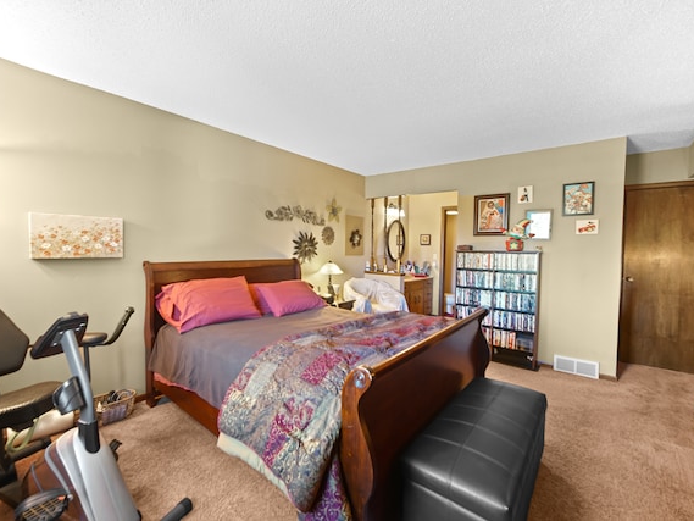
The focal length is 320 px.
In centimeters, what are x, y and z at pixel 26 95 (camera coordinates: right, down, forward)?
(-222, -114, 228)

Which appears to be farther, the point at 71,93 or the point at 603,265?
the point at 603,265

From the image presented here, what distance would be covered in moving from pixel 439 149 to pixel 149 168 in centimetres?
304

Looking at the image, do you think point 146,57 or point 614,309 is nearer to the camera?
point 146,57

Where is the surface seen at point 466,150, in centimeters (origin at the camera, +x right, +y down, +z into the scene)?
(144, -132, 380)

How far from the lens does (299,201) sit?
4.11 metres

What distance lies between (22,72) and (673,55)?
4.23 m

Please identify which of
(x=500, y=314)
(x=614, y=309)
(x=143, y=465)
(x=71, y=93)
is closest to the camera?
(x=143, y=465)

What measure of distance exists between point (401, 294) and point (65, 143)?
372 centimetres

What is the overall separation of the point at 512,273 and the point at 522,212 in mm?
741

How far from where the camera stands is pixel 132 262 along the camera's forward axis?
9.09 feet

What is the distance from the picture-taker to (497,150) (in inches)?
148

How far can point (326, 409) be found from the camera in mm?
1418

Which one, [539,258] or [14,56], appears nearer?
[14,56]

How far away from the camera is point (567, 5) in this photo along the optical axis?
1.54 metres

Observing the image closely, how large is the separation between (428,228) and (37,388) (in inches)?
226

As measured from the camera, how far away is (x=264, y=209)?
3.71 meters

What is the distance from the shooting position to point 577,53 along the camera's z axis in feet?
6.21

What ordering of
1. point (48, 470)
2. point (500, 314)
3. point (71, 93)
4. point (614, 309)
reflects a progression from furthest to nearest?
point (500, 314) → point (614, 309) → point (71, 93) → point (48, 470)

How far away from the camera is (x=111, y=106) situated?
2618 mm

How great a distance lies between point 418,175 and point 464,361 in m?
3.19

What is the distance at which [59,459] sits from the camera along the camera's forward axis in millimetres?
1468

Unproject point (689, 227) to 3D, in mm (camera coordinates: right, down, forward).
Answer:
(3822, -369, 3446)
